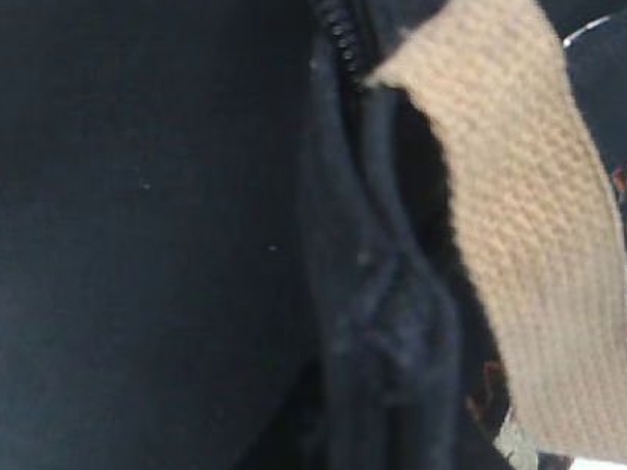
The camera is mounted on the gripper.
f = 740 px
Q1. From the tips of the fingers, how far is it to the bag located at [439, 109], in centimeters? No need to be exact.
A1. 6cm

